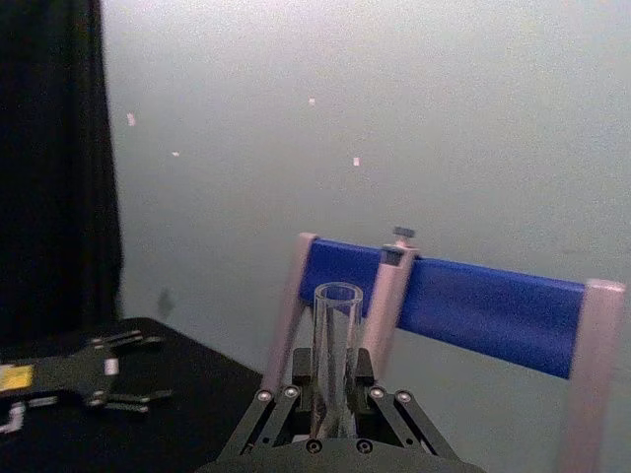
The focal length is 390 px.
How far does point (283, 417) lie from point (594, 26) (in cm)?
42.1

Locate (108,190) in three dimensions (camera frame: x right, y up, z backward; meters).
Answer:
(-0.504, 0.114, -0.952)

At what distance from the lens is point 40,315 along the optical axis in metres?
0.920

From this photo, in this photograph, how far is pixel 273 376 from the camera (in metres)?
0.425

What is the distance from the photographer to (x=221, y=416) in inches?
21.30

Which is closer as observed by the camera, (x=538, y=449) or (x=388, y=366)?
(x=538, y=449)

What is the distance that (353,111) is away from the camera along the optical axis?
512 mm

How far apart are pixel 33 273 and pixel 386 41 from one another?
91.6cm

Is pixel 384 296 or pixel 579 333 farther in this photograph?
pixel 384 296

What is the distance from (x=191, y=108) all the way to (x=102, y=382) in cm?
53.5

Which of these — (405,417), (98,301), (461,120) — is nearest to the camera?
(405,417)

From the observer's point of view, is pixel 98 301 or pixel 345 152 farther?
pixel 98 301

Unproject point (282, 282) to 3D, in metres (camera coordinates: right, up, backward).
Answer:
(-0.050, -0.073, -0.626)

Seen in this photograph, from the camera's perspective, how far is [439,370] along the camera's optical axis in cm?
46.5

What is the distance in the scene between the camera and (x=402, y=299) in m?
0.348

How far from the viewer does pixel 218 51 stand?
677 mm

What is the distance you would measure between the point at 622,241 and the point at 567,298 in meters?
0.124

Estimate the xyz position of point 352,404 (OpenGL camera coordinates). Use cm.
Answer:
(1.4, -6.0, -13.9)

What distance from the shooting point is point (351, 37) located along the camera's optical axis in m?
0.504

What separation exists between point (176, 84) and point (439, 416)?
2.405 feet

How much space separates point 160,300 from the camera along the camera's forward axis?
88.4cm

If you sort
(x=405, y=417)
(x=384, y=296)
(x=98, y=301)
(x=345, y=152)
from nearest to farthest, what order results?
(x=405, y=417)
(x=384, y=296)
(x=345, y=152)
(x=98, y=301)

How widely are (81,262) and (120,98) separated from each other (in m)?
0.411
